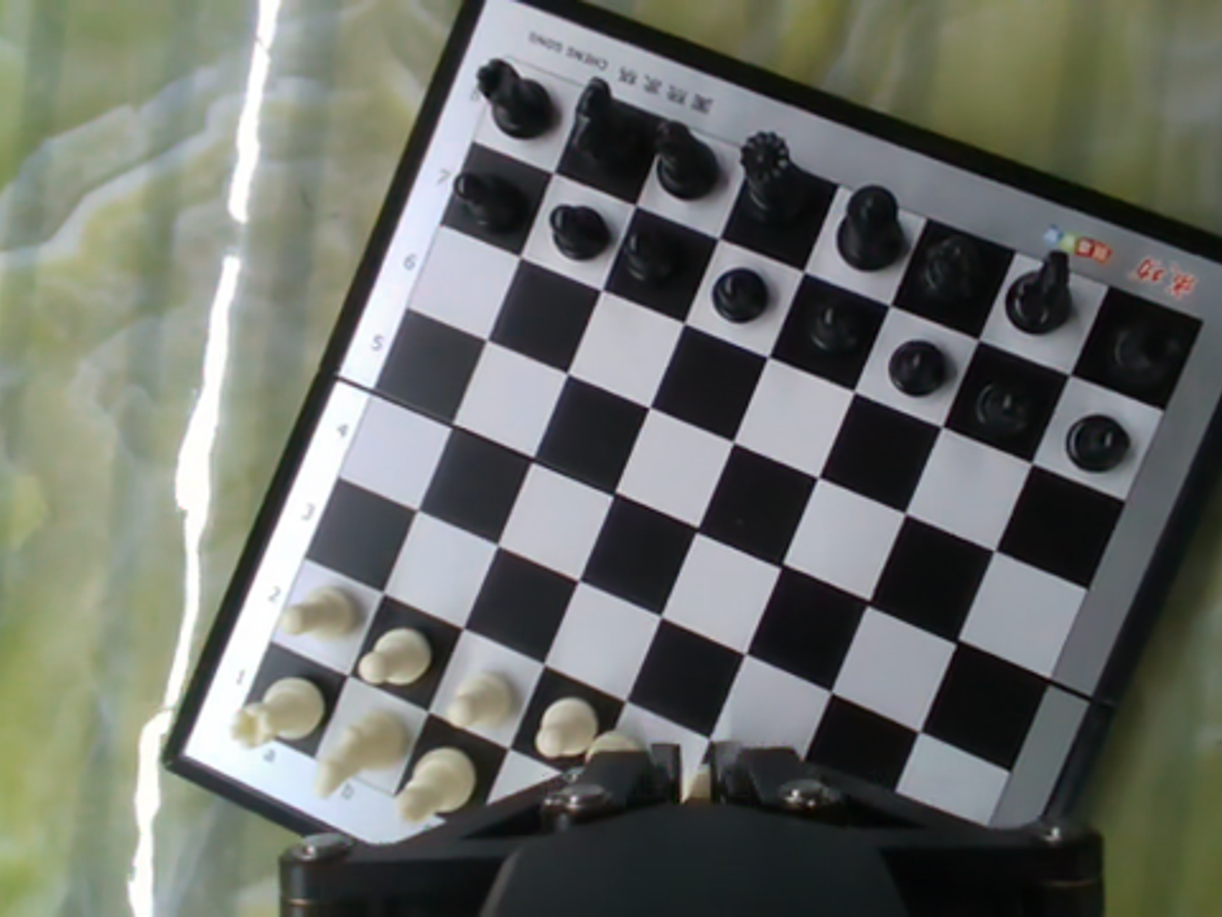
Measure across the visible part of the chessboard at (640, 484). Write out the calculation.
Physical size ≈ 20.9 cm
Endpoints: (327, 358), (1127, 681)
Size in pixels = √((1127 - 327)² + (681 - 358)²) = 863 px
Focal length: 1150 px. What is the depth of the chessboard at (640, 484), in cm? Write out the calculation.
Depth = focal length · physical size / size in pixels = 1150 · 20.9 / 863 = 27.9 cm
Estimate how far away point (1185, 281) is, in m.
0.264
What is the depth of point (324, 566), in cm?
28.8
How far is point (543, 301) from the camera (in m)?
0.282
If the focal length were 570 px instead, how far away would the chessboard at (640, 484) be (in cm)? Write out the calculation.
Depth = focal length · physical size / size in pixels = 570 · 20.9 / 863 = 13.8 cm
